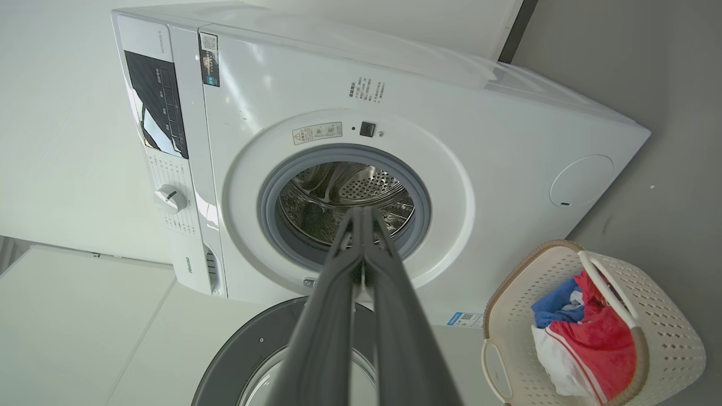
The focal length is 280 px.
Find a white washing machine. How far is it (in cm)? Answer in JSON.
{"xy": [309, 116], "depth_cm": 42.2}
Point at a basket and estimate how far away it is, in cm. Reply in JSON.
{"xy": [512, 361], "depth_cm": 54.7}
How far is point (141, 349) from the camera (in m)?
1.313
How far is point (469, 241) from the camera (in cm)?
56.3
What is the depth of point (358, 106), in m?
0.397
